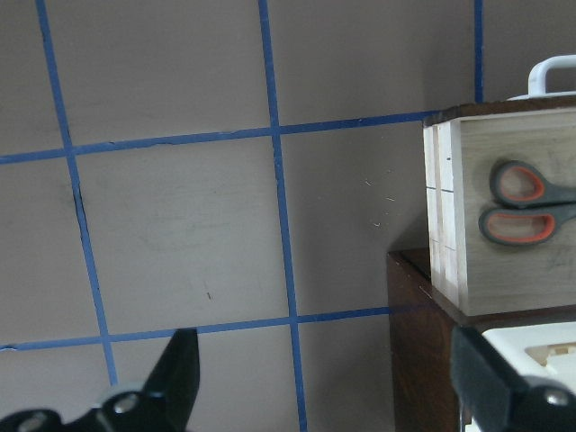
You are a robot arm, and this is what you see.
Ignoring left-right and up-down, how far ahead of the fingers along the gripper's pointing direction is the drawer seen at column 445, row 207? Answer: I'd say 0.224 metres.
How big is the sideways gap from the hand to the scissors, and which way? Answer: Approximately 0.189 metres to the right.
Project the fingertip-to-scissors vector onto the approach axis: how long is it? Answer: Something like 0.205 metres.
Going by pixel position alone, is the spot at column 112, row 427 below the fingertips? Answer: Yes.
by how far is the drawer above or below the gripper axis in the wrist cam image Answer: Estimate: 0.043 metres up.
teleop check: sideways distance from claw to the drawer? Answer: Roughly 0.129 metres to the right for the drawer.
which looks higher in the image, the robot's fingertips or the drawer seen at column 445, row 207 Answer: In the image, the drawer seen at column 445, row 207 appears higher than the robot's fingertips.
